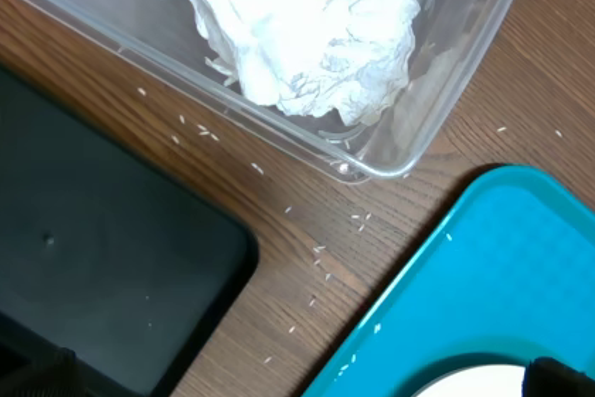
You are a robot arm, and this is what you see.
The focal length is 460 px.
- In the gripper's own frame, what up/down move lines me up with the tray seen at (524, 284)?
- Down 13.7 cm
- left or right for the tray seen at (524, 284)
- Right
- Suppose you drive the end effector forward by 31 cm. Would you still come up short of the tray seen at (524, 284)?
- Nope
